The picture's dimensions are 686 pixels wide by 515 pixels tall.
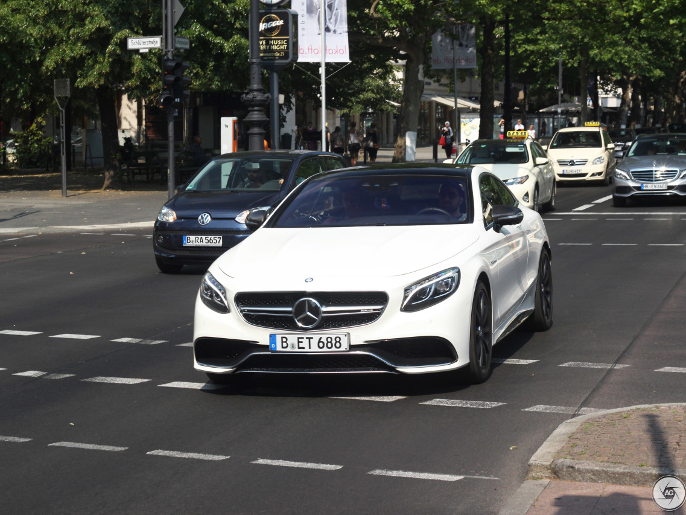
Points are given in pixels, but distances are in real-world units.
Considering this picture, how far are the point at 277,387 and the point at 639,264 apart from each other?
25.7ft

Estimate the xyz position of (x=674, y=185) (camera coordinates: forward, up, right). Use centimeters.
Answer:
(2296, 155, 708)

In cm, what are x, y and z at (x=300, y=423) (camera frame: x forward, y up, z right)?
(624, -96, -25)

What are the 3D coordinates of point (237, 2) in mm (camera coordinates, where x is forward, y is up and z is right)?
(28689, 6777, -2803)

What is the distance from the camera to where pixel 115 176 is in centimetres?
3126

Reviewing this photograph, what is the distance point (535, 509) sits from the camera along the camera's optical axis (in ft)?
14.8

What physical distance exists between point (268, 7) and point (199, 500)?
1964cm

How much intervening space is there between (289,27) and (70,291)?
12.2 metres

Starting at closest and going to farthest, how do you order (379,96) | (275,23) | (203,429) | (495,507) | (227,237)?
(495,507), (203,429), (227,237), (275,23), (379,96)

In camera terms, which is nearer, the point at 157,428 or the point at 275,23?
the point at 157,428

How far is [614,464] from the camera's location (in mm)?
4811

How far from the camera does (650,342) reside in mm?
8552

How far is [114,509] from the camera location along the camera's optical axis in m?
4.75

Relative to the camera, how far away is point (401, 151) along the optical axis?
4045 cm

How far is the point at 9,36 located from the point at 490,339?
77.1 feet

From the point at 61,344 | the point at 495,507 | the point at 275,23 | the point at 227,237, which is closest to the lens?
the point at 495,507

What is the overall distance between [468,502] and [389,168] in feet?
13.3

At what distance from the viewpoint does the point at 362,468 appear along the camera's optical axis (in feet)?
17.4

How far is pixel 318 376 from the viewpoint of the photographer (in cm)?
749

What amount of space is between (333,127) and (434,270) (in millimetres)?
66558

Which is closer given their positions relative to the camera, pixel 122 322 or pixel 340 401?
pixel 340 401

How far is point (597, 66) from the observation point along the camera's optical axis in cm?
6206

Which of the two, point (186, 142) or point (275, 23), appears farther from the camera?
point (186, 142)
